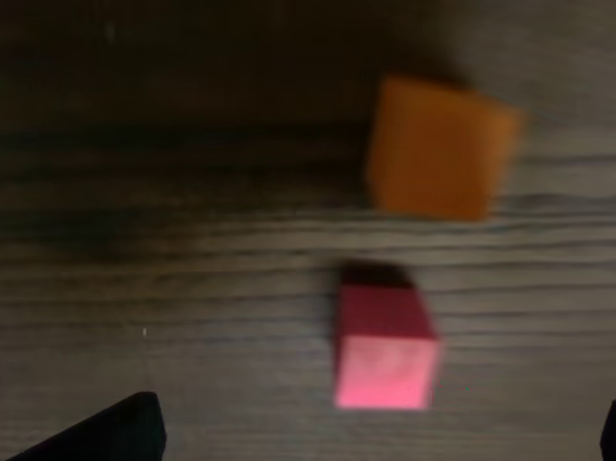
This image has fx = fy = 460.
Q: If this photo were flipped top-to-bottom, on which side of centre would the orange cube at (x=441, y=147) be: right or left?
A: Right.
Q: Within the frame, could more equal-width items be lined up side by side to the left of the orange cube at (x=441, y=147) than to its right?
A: Yes.
